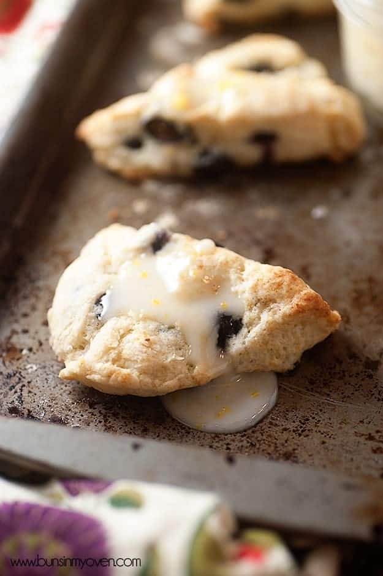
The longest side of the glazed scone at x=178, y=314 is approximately one hundred millimetres.
